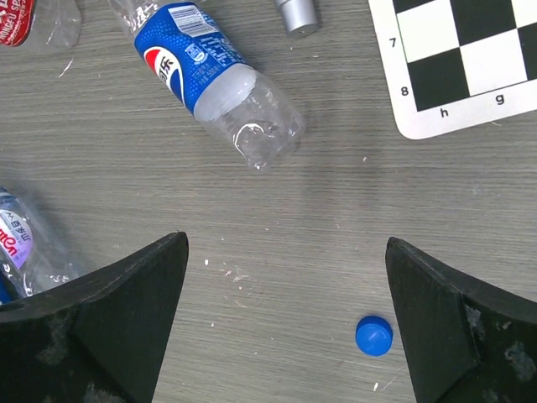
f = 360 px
### To close up the packing gap between the gripper and the blue cap at [375, 335], which direction should the blue cap at [375, 335] be pushed, as seen from the camera, left or right?
left

### To nudge the Pepsi bottle at [201, 67] with the gripper, which way should the gripper head, right or left, from the camera's view?
left

### Turned upside down, would this picture show the blue cap at [375, 335] on the gripper's left?
yes

### Measuring sideways from the chessboard at [521, 50], which edge of the frame, right or left, could a ruler reach in the shortest distance?
right

